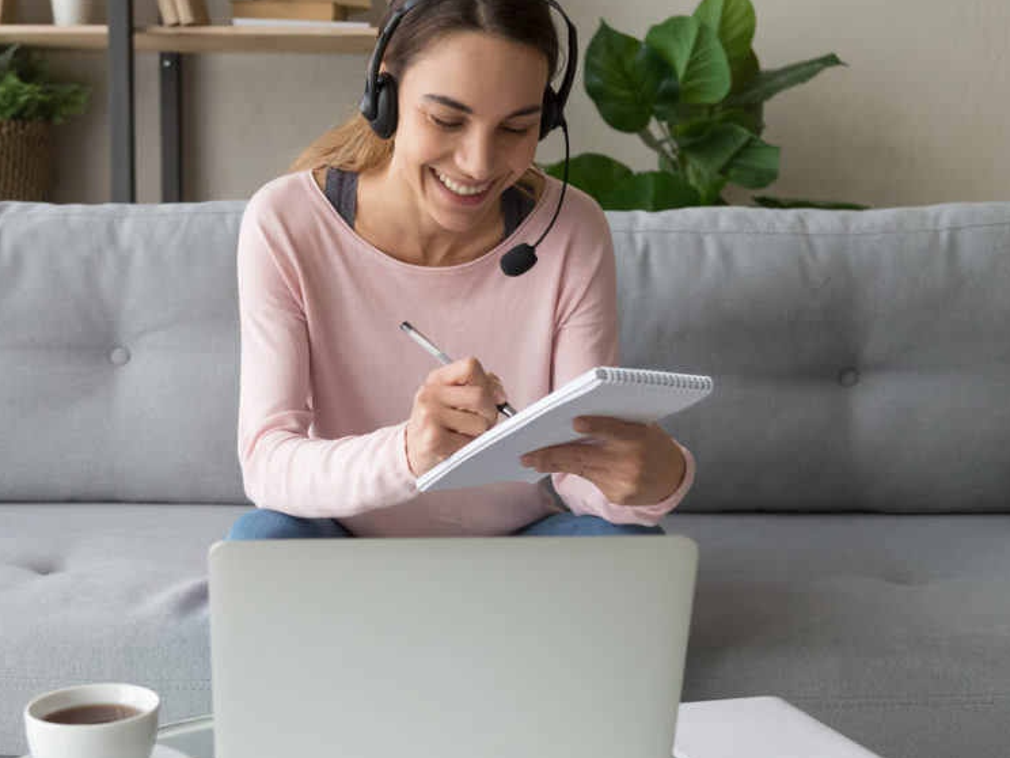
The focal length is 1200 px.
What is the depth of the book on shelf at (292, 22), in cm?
252.1
